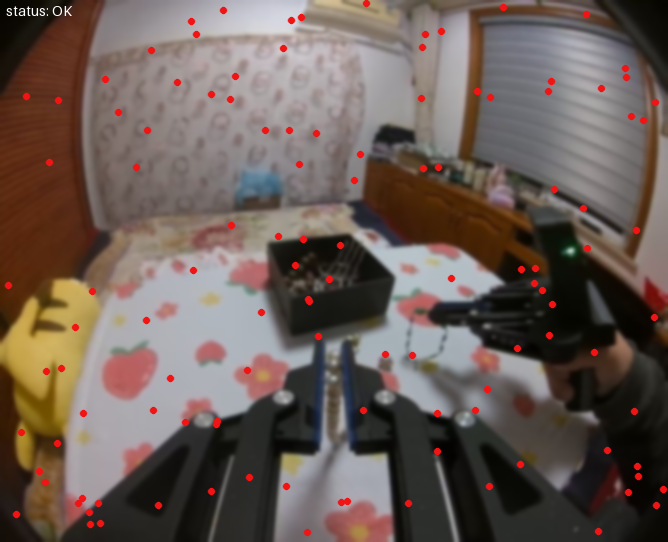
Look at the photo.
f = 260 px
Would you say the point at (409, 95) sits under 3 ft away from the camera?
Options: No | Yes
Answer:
No
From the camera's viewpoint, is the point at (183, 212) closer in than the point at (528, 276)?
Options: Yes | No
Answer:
No
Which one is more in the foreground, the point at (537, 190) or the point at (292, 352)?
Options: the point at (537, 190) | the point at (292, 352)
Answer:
the point at (292, 352)
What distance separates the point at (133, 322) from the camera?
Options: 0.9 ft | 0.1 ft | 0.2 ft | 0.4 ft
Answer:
0.9 ft
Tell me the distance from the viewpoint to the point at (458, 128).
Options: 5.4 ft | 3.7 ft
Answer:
5.4 ft
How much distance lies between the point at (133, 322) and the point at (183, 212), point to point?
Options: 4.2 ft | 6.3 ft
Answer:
6.3 ft
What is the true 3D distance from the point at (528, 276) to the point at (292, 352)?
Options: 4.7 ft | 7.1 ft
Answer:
4.7 ft
